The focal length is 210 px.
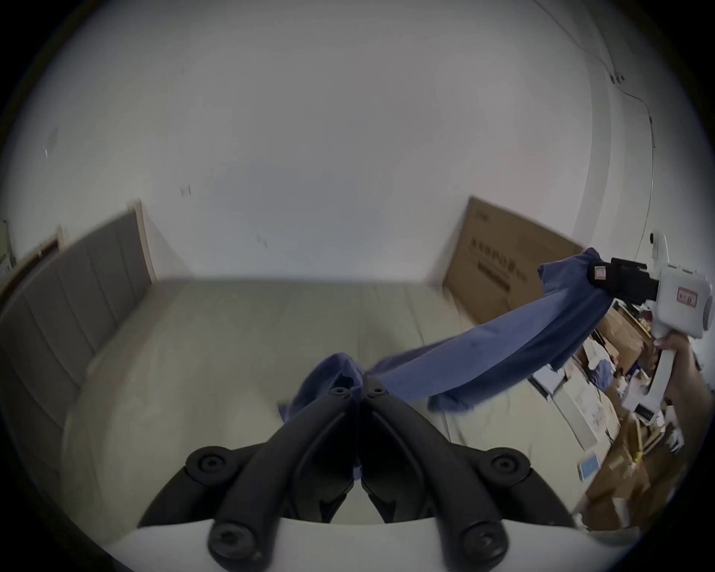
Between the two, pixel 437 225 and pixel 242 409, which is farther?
pixel 437 225

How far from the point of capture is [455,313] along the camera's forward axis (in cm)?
85.8

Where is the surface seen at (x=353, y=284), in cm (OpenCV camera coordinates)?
(-1.8, -1.1, 93.4)

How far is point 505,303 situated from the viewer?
700mm

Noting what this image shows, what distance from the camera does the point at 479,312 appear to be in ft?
2.763

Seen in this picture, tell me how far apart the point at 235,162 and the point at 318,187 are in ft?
1.107

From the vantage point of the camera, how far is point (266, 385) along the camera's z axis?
444mm

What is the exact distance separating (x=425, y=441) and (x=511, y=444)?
0.597 metres

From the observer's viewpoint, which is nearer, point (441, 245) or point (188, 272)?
point (188, 272)

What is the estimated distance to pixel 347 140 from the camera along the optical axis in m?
0.658

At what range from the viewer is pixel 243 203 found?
0.694 meters

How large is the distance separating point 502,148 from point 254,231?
48.95 inches

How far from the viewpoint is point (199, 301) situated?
0.655m

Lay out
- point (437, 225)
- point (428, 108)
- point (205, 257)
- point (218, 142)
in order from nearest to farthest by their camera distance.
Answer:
1. point (218, 142)
2. point (428, 108)
3. point (205, 257)
4. point (437, 225)

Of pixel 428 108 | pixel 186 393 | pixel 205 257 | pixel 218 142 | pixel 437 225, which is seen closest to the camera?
pixel 186 393

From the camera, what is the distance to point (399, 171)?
76.2cm

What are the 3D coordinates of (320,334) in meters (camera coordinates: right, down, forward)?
(-0.115, 0.146, 0.631)

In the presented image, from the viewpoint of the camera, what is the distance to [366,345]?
2.042 ft

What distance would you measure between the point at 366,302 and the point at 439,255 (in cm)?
48.6

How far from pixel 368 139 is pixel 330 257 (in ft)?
1.684

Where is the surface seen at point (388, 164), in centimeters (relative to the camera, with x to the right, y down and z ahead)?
(11.8, -48.4, 73.7)

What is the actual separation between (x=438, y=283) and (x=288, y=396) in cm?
93.1
